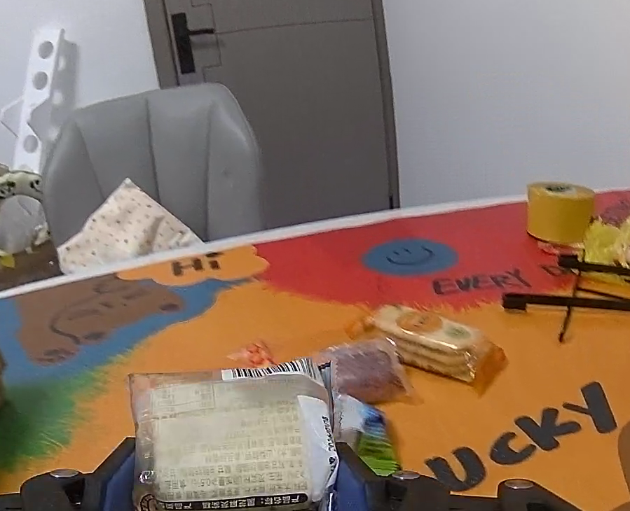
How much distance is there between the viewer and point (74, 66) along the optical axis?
5.533 ft

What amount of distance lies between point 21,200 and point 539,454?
1.684 meters

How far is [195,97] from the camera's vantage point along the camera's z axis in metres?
1.065

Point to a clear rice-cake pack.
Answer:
(230, 441)

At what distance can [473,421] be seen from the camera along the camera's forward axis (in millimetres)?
290

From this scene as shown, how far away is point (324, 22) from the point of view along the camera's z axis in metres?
1.856

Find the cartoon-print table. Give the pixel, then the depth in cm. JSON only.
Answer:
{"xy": [574, 368], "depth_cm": 32.6}

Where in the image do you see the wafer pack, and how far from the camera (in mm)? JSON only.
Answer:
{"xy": [426, 333], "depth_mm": 339}

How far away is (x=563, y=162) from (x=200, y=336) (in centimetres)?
97.0

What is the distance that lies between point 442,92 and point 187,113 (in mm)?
886

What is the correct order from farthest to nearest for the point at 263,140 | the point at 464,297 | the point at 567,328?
1. the point at 263,140
2. the point at 464,297
3. the point at 567,328

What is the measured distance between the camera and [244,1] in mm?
1762

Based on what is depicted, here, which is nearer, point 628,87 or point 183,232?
point 628,87

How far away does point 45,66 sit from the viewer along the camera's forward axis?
160.0 cm

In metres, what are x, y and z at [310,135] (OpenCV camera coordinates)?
(-0.011, -0.466, 2.002)

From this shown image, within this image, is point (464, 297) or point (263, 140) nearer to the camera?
point (464, 297)

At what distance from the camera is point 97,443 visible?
0.962 ft

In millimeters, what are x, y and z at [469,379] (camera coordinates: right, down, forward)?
(100, 75, 316)

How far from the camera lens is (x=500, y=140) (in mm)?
1321

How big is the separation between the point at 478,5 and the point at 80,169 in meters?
1.071
